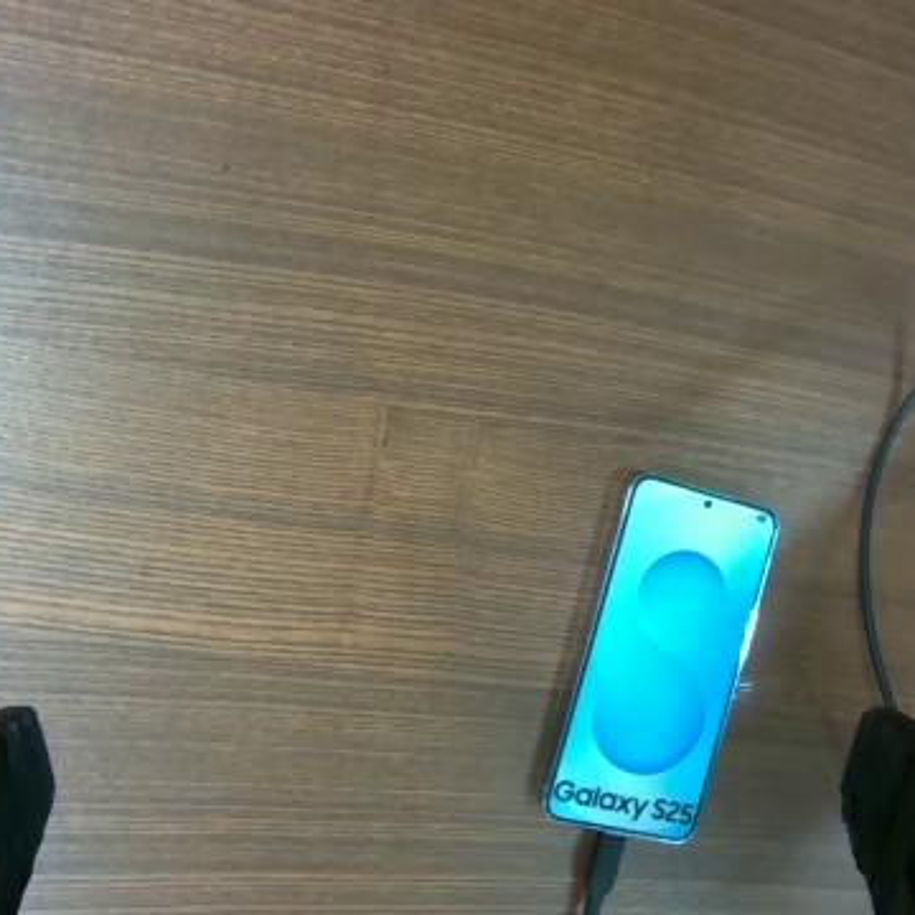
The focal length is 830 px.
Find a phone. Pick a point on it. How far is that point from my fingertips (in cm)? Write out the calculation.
Where the fingertips would meet: pixel (448, 751), depth ≈ 9.5 cm
Phone: pixel (690, 562), depth ≈ 34.1 cm
Forward = object depth − fingertip depth = 34.1 − 9.5 = 24.6 cm
Right of the fingertips ≈ 9.7 cm
Down from the fingertips ≈ 0.9 cm
Straight-line distance = √(forward² + right² + down²) = √(24.6² + 9.7² + 0.9²) = 26.5 cm
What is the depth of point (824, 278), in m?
0.36
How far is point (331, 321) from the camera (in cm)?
31.2
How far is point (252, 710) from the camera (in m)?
0.31
